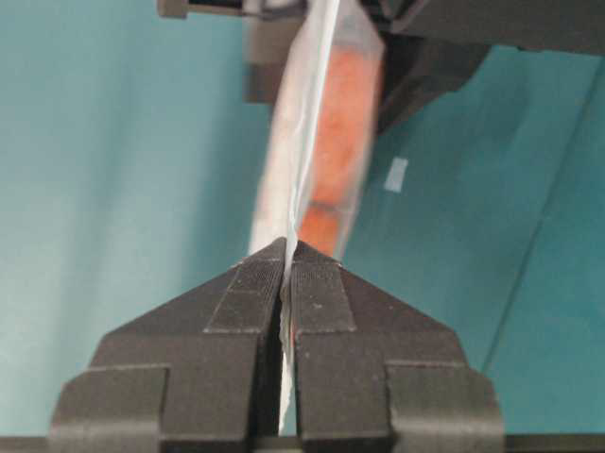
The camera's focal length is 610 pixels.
distance camera the surface at (58, 22)
Round it.
Answer:
~30 cm
Estimate the distance between the camera and the surface at (184, 96). Round it.
Answer:
~32 cm
Find the distance between the surface at (30, 292) and the camera. Round it.
Answer:
~35 cm
Distance from the surface at (110, 196) to the surface at (184, 96)? Round it.
Answer:
~7 cm
Range to the surface at (110, 196)? Round it.
Answer:
~33 cm
